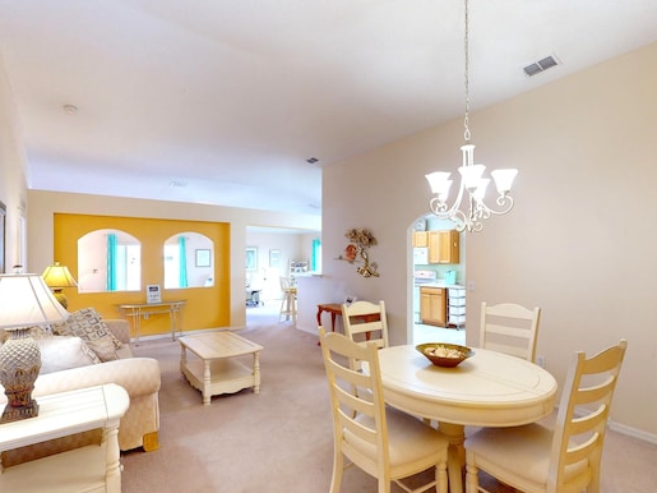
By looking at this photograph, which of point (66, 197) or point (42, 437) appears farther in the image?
point (66, 197)

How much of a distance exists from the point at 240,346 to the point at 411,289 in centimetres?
215

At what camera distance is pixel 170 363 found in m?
4.55

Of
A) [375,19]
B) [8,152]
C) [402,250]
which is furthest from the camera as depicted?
[402,250]

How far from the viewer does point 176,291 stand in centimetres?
629

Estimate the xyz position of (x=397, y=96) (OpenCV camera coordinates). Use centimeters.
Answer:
(66, -143, 343)

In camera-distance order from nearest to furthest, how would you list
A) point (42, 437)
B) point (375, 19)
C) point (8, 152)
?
1. point (42, 437)
2. point (375, 19)
3. point (8, 152)

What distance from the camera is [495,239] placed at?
350 cm

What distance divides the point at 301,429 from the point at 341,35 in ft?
9.58

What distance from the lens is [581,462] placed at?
4.90ft

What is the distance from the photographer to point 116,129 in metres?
4.23

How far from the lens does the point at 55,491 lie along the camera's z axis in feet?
5.34

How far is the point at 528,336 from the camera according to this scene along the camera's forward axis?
2.37 meters

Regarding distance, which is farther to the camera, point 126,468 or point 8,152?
point 8,152

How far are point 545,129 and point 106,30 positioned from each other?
350 centimetres

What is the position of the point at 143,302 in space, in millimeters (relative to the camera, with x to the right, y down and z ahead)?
(-3103, 940, 5974)

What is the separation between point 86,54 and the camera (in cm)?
274

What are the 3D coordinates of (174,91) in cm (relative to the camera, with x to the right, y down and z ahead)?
(-141, -141, 331)

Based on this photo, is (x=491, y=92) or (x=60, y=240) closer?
(x=491, y=92)

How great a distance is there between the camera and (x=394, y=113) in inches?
150

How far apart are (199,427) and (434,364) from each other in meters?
1.97

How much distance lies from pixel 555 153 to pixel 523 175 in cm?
30

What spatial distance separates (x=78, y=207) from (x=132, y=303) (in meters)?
1.68
